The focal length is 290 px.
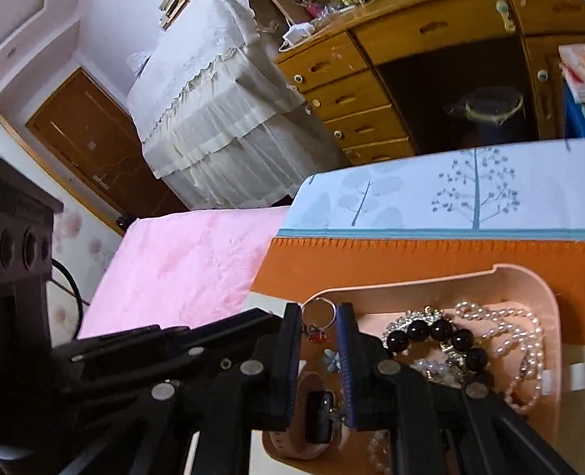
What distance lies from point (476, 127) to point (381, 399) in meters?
1.149

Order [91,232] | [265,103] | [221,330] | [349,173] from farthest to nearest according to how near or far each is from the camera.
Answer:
1. [91,232]
2. [265,103]
3. [349,173]
4. [221,330]

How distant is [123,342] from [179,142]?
1.672 m

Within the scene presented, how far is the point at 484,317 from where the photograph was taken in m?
0.158

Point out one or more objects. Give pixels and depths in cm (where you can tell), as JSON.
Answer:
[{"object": "pink plastic tray", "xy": [549, 303], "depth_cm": 10.3}, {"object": "thin silver ring", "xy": [318, 305]}, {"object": "watch", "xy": [316, 422], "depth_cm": 17.5}]

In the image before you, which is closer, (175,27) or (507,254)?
(507,254)

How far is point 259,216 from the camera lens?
703mm

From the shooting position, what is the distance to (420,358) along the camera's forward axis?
167 mm

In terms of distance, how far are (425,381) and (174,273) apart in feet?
2.858

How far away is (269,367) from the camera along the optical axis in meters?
0.083

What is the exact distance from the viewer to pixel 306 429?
17.6 centimetres

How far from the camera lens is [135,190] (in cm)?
287.0

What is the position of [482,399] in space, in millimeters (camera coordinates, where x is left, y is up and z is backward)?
(-51, -45, -58)

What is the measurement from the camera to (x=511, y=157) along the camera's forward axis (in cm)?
21.1

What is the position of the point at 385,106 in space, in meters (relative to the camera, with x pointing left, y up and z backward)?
(-0.326, 0.472, -0.925)

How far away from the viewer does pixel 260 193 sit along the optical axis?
5.242 feet

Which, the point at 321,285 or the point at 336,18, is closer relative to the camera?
the point at 321,285

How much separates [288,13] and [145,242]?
1.207 meters
